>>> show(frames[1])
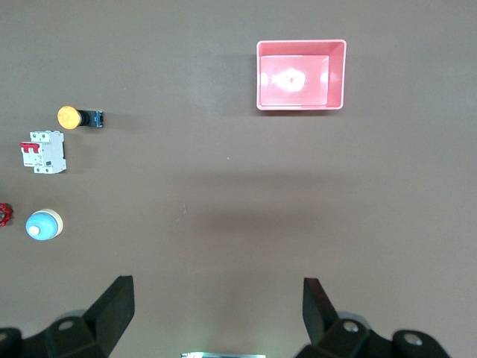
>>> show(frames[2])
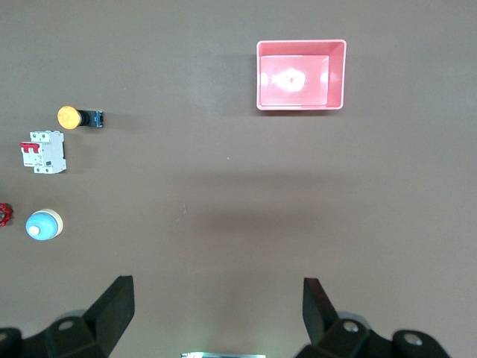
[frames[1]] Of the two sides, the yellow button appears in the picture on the left.
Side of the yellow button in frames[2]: left.
